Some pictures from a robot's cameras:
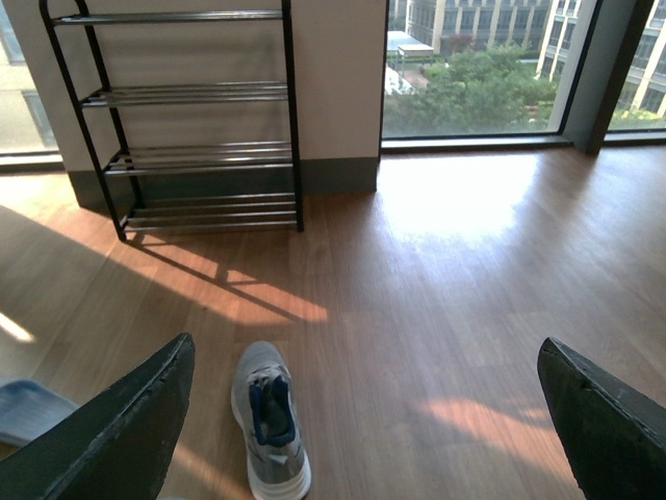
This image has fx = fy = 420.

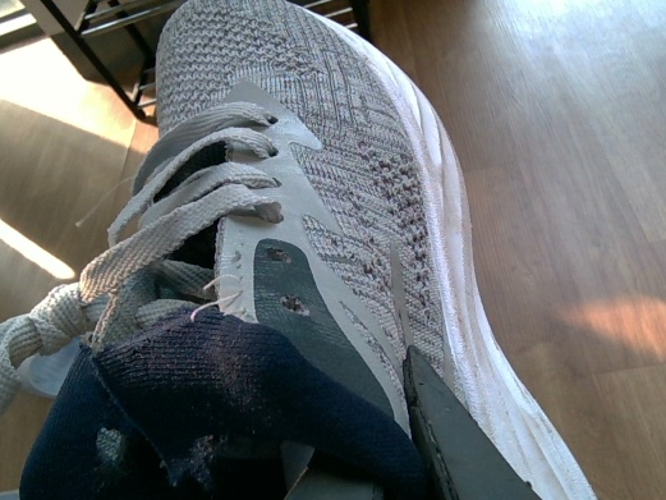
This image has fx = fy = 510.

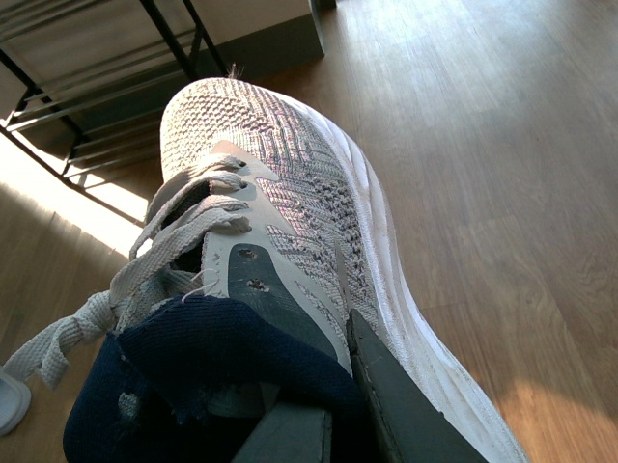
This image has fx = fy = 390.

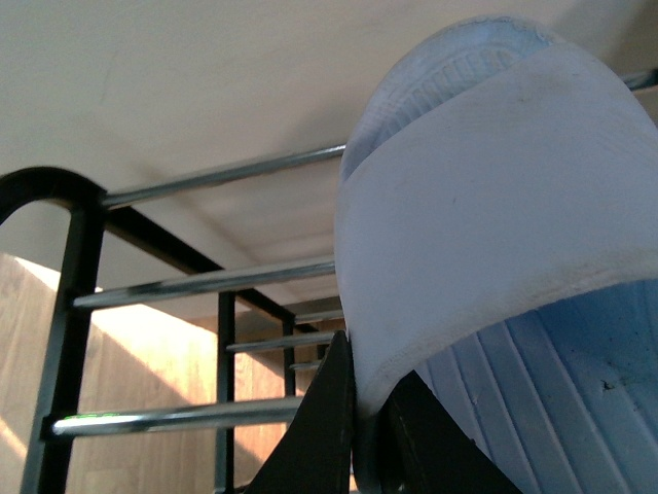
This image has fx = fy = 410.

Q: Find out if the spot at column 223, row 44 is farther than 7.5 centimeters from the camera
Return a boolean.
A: true
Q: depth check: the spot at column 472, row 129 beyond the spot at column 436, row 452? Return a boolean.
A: true
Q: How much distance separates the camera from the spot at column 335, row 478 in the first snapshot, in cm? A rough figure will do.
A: approx. 59 centimeters
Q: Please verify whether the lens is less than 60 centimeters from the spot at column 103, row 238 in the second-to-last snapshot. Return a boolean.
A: false
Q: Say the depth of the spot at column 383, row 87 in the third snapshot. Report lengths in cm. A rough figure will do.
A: approx. 89 centimeters
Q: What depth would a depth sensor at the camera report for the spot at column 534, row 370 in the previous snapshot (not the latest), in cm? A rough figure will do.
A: approx. 50 centimeters
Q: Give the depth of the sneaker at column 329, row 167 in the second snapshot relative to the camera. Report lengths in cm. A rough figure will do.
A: approx. 13 centimeters
